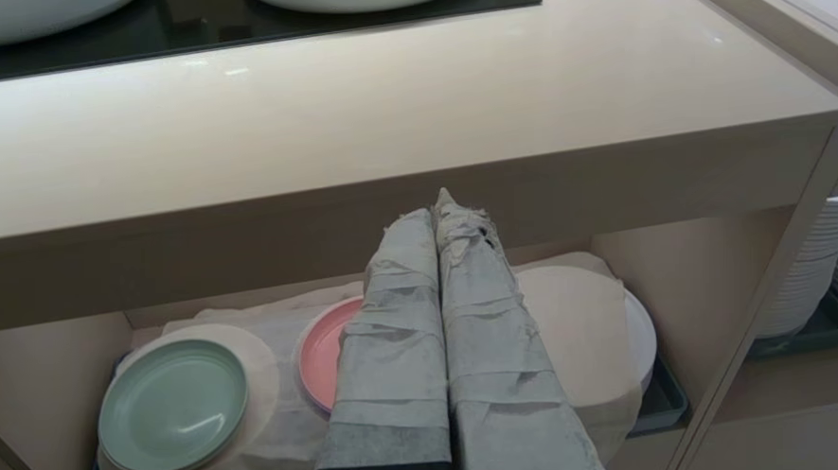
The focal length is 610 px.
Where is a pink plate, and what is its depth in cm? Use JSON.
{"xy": [321, 337], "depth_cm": 84.0}
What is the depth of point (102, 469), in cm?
73.6
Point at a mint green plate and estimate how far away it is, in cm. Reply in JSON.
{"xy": [174, 405], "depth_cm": 78.5}
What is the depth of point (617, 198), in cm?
48.6
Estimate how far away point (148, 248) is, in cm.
44.6
